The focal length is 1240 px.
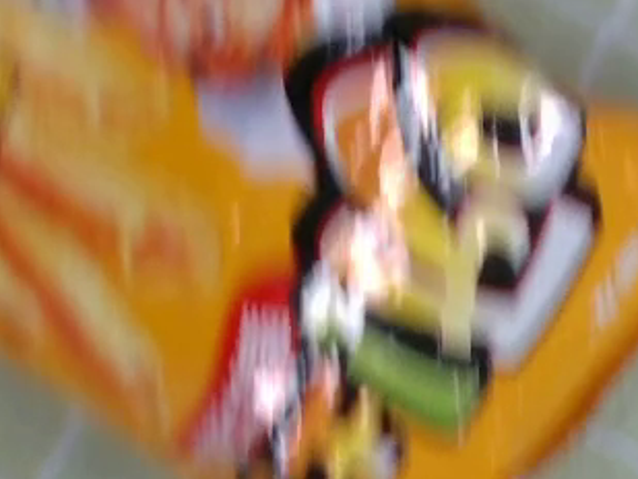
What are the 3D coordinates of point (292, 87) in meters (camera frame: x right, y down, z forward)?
(-0.006, -0.032, 0.261)

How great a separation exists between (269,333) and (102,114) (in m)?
0.058

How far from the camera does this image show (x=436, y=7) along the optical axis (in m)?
0.268

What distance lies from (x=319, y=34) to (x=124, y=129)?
0.045 metres

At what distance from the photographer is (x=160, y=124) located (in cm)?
26.1

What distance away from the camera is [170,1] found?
258mm

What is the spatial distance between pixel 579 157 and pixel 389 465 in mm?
80

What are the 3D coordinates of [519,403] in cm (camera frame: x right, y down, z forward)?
(4.5, 3.7, 27.6)

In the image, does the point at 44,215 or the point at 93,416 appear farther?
the point at 93,416

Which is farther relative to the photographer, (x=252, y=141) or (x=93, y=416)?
(x=93, y=416)

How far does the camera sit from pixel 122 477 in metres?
0.352

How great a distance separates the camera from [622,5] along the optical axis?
1.064 feet

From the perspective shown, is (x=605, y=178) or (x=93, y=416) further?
(x=93, y=416)

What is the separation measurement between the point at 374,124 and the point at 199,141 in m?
0.037

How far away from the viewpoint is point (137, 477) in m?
0.352

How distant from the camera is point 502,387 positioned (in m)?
0.274

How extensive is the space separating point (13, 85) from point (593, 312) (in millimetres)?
134

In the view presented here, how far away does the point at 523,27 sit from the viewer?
32.6cm

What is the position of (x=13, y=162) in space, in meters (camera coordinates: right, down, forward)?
(-0.064, -0.016, 0.262)

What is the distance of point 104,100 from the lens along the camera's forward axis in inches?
10.14

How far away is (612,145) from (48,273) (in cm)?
12.5
